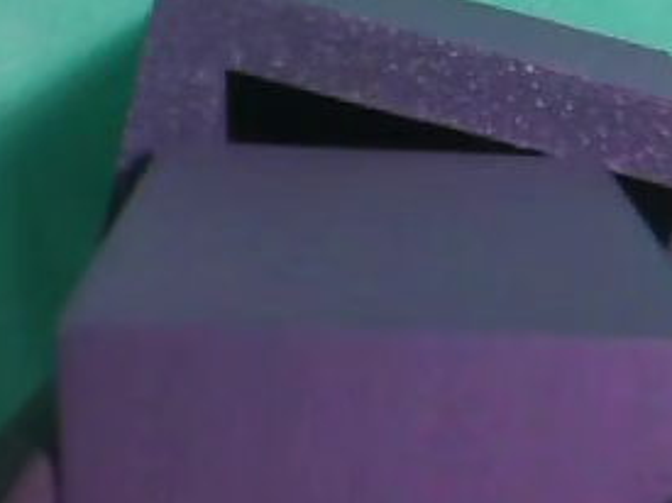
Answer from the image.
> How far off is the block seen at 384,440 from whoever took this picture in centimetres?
10.2 cm.
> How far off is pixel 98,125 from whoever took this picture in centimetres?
23.7 cm.
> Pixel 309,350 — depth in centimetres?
9.8 cm.
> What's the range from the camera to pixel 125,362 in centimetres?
9.8 cm.
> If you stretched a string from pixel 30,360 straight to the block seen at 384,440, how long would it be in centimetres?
16.5 cm.
